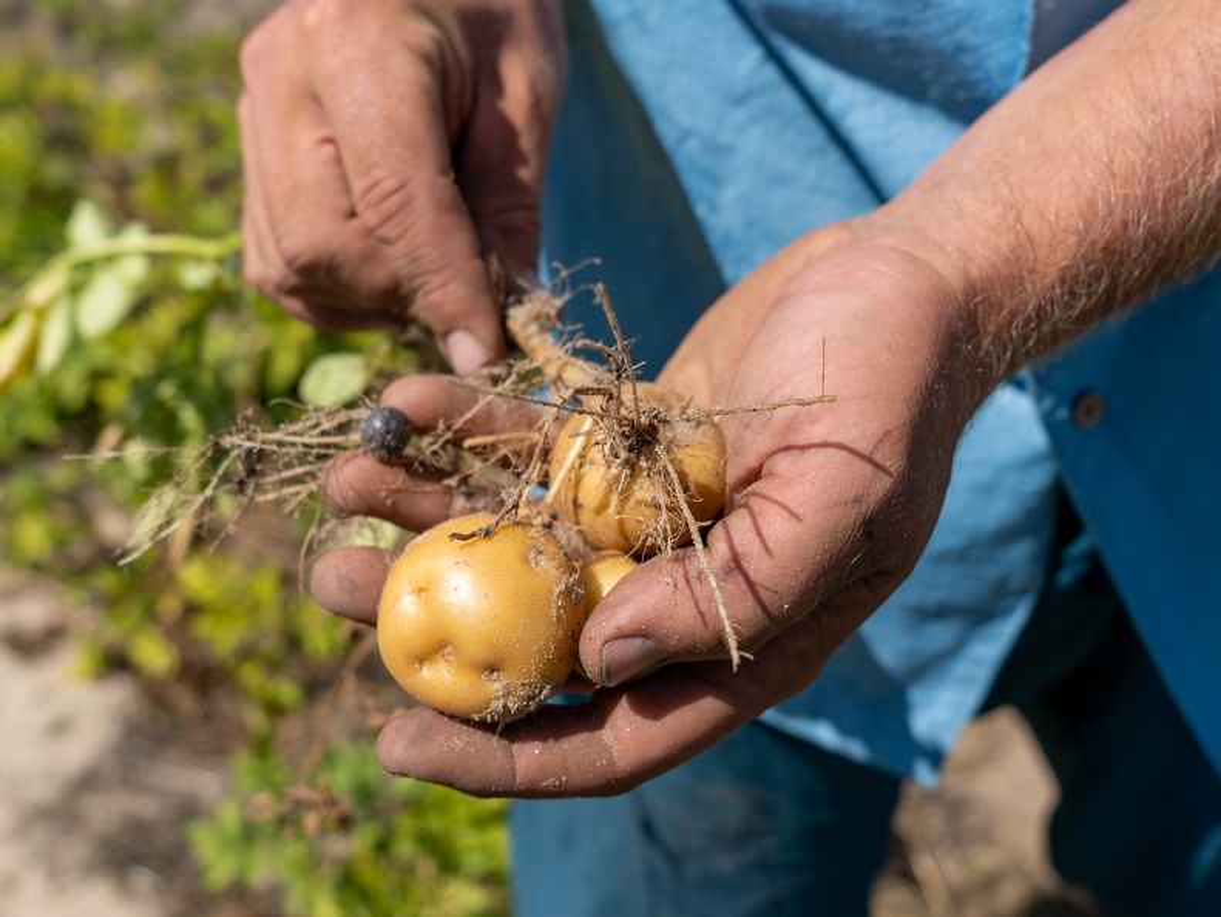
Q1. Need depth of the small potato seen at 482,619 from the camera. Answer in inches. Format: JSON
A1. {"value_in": 16}

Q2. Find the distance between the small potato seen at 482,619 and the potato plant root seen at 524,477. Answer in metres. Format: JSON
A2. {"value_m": 0.04}

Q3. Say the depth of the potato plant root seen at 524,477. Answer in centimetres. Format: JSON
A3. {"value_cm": 42}

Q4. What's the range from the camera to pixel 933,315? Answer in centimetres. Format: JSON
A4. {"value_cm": 38}

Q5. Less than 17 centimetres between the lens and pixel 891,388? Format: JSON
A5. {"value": false}

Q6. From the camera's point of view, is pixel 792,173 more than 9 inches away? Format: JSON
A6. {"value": true}

